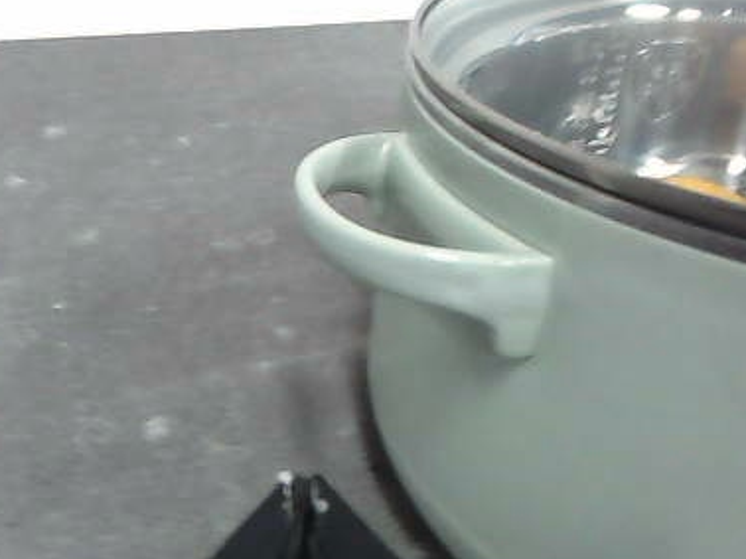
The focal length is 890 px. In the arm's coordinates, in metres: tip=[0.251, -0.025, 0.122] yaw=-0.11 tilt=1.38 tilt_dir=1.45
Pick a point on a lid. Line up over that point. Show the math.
Lid: pixel (719, 78)
Going straight down, the gripper lands: below the picture
Gap right in the picture: about 0.152 m
Gap up in the picture: about 0.227 m
Picture right, in the arm's axes = (cos(yaw), sin(yaw)) = (cos(-0.11), sin(-0.11)) = (0.994, -0.110)
Picture up, in the arm's axes = (-sin(yaw), cos(yaw)) = (0.110, 0.994)
Move = gap right * picture right + gap up * picture up = 0.152 * (0.994, -0.110) + 0.227 * (0.110, 0.994) = (0.176, 0.209) m
New position = tip + move = (0.251, -0.025) + (0.176, 0.209) = (0.427, 0.184) m
Distance to move = sqrt(0.176^2 + 0.209^2) = 0.273 m
Lined up before moving (within 0.02 m)? 0.273 >= 0.02, so no
